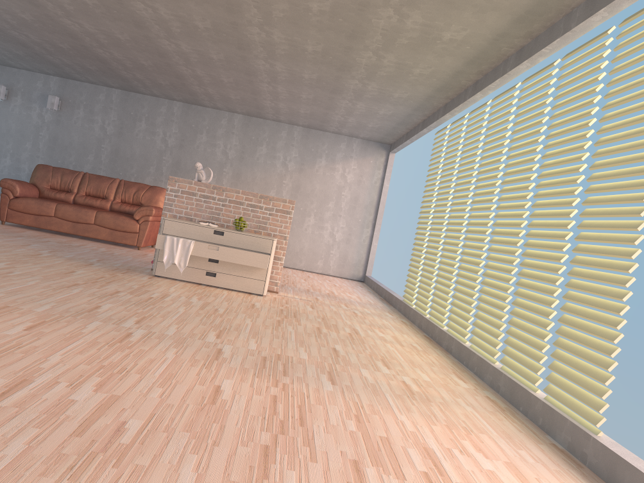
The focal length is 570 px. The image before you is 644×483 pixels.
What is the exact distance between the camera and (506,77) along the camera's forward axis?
473cm

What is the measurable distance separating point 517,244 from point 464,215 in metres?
1.34

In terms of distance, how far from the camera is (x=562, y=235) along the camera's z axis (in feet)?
10.6

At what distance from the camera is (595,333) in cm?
271

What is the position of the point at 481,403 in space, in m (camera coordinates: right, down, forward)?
(0.92, 0.93, 3.27)

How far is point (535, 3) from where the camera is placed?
3605 millimetres

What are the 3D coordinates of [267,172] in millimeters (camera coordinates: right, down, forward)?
(-945, -1207, 9913)

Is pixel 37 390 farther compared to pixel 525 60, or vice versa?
pixel 525 60

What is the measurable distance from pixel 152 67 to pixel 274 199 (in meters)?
2.77

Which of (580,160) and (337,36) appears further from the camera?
(337,36)

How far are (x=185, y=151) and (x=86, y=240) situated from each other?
8.42 ft

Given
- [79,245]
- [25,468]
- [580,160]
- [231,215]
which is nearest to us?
[25,468]

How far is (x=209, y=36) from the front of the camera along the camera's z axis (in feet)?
18.5

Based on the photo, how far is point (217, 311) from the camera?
4.57 m

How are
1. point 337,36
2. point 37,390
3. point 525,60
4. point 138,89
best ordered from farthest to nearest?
point 138,89
point 337,36
point 525,60
point 37,390

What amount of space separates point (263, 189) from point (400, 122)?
297 centimetres

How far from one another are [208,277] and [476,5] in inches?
141

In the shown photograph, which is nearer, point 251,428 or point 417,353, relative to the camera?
point 251,428

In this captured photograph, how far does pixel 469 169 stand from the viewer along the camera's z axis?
5.19 meters

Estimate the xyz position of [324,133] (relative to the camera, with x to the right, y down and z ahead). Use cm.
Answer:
(5, -188, 995)

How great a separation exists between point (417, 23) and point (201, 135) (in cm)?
621

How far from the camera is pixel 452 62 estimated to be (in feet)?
16.5

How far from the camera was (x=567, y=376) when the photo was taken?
2.88 metres
